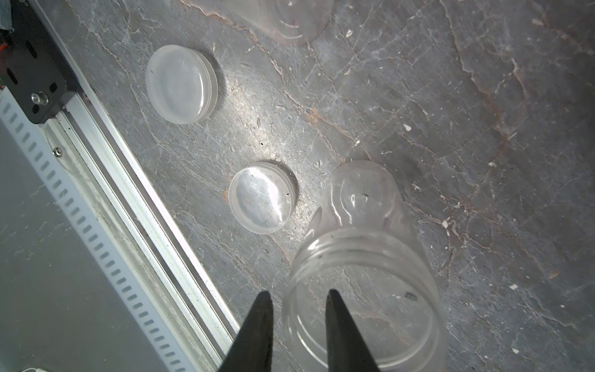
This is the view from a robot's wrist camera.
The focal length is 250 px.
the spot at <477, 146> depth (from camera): 15.9 cm.
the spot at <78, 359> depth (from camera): 35.4 cm.
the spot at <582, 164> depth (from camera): 14.8 cm.
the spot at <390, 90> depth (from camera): 16.2 cm.
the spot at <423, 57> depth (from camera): 15.2 cm.
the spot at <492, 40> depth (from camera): 14.1 cm.
